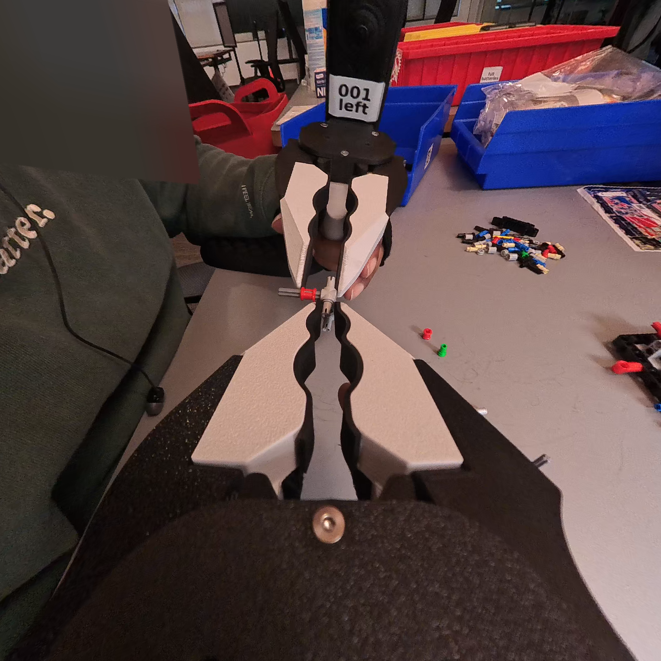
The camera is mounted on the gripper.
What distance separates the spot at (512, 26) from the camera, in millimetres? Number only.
738
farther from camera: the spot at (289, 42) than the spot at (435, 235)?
Yes
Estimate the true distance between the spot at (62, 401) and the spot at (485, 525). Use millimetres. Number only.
197
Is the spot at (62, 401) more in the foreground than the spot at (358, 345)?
No
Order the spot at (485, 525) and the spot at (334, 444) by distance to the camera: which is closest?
spot at (485, 525)
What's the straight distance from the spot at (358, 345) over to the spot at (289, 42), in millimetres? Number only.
6690
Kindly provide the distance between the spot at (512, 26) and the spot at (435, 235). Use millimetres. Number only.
852
